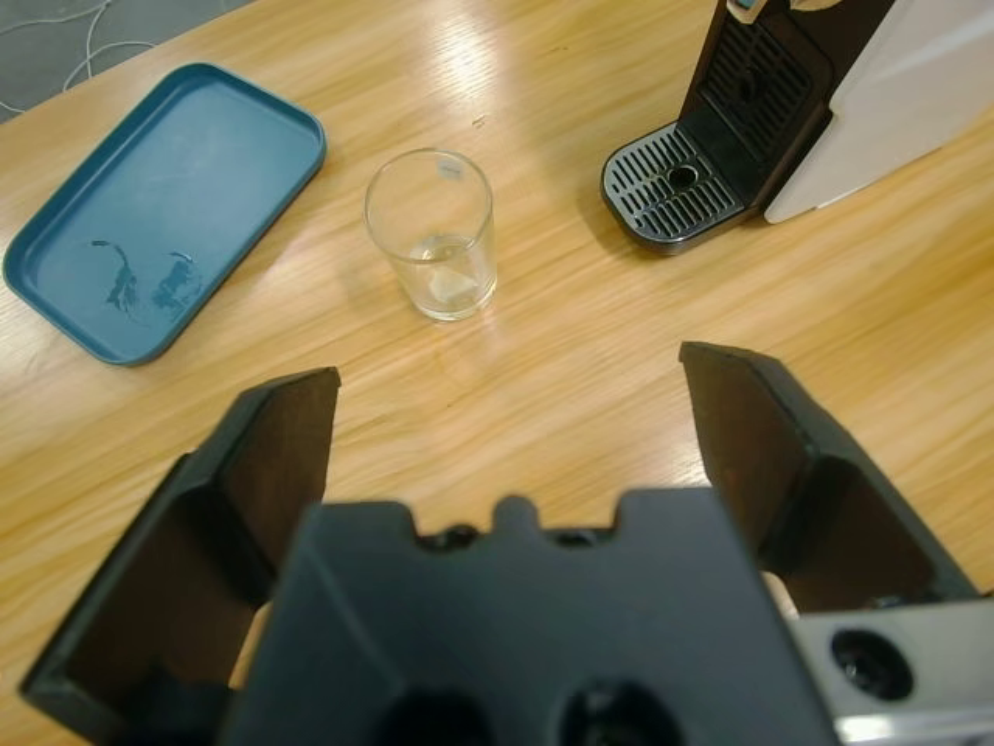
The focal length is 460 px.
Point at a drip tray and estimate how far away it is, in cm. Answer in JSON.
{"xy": [663, 190], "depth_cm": 31.5}
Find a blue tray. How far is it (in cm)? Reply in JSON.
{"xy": [140, 237], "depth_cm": 35.3}
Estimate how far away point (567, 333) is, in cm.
32.0
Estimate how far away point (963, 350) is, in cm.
30.2
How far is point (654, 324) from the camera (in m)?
0.319
